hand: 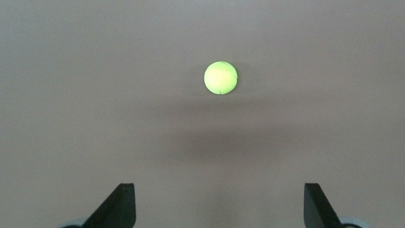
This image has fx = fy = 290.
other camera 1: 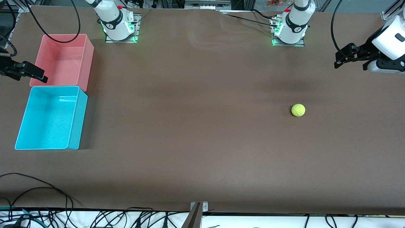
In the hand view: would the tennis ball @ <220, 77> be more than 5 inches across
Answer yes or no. No.
